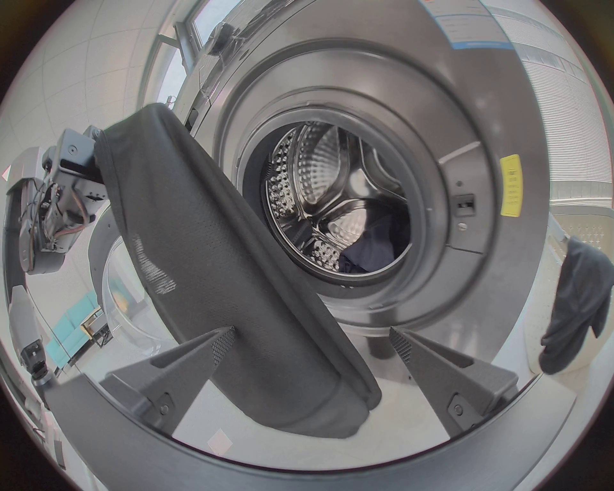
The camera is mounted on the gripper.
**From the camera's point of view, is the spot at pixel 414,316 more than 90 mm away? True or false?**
true

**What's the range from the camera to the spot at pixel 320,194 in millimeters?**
approx. 535 mm

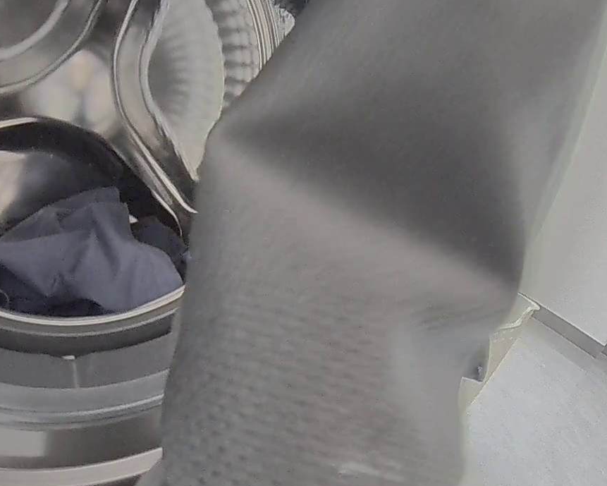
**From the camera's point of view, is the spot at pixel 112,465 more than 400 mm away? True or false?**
false

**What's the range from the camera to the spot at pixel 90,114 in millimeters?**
approx. 353 mm

